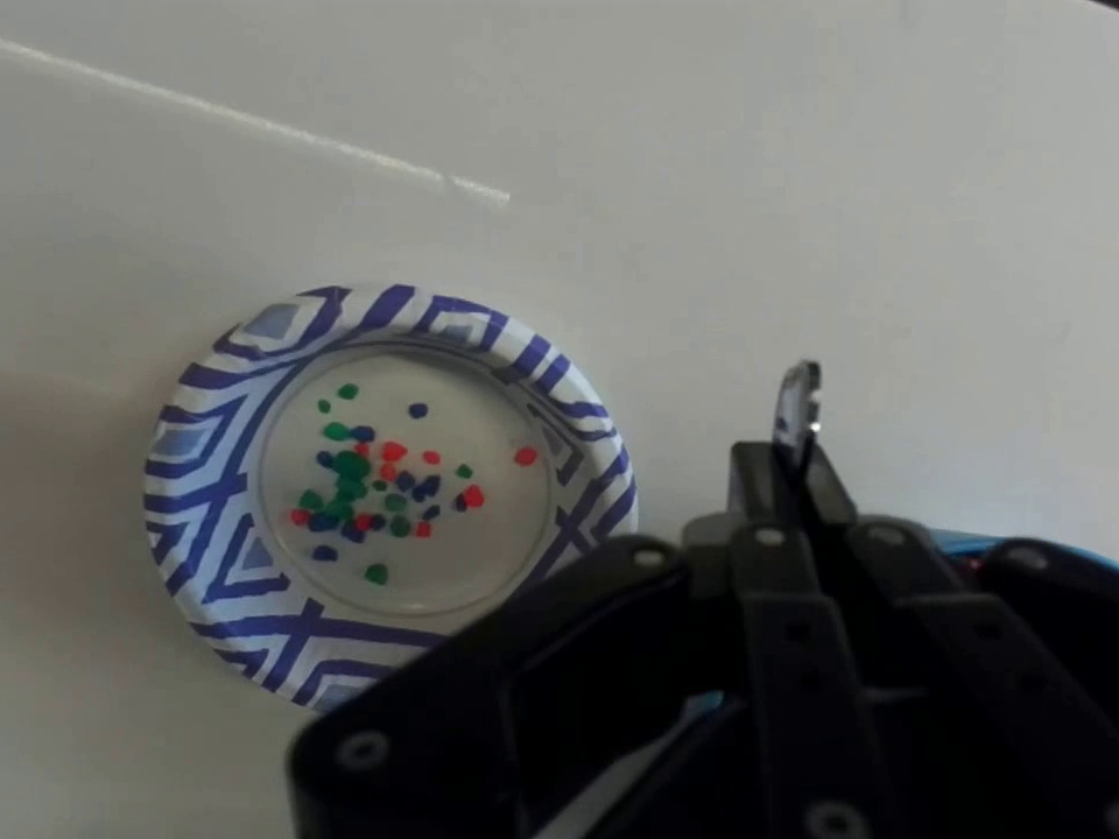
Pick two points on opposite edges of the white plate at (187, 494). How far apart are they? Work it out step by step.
True size ≈ 14.2 cm
Opposite edges: (164, 583), (563, 354)
Size in pixels = √((563 − 164)² + (583 − 354)²) = 460 px
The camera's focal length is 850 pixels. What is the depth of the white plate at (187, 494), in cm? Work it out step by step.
Distance from the camera = focal length × true size / size in pixels = 850 × 14.2 / 460 = 26.2 cm
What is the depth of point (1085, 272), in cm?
29.0
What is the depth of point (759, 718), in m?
0.08
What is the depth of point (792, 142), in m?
0.27
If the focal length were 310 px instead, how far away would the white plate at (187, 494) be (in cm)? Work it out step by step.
Distance from the camera = focal length × true size / size in pixels = 310 × 14.2 / 460 = 9.6 cm
